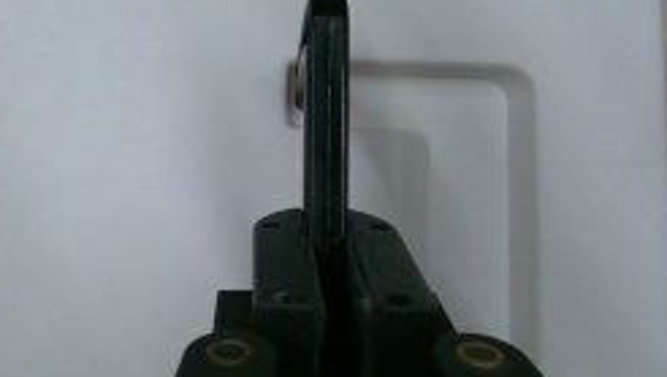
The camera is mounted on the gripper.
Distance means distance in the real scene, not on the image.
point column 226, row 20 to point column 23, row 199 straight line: 3 inches.
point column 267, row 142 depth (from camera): 7 inches.
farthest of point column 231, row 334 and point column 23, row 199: Point column 23, row 199.
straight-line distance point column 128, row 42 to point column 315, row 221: 4 inches.
